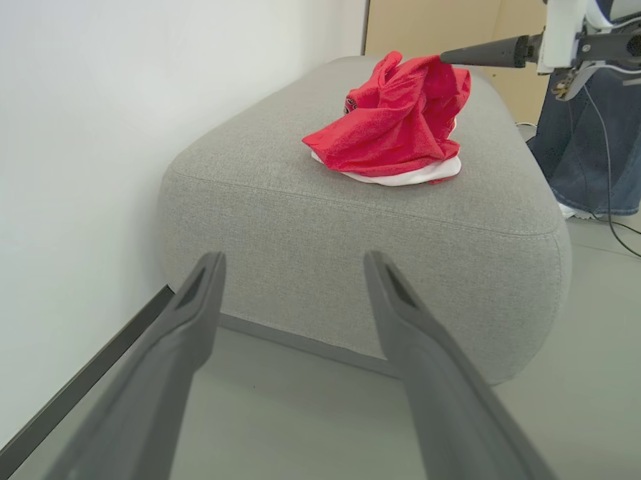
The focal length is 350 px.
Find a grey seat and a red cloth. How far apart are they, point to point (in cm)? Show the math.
Grey seat: pixel (256, 203), depth ~ 42.0 cm
Red cloth: pixel (386, 139), depth ~ 37.1 cm
Offset across the image ~ 16.0 cm
Depth offset = 42.0 - 37.1 = 4.9 cm
Straight-line distance = sqrt(offset across the image**2 + depth offset**2) = sqrt(16.0**2 + 4.9**2) = 16.7 cm
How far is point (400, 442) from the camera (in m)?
0.477
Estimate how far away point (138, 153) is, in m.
0.522
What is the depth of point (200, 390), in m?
0.530
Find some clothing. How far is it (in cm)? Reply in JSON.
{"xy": [634, 106], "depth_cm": 73.6}
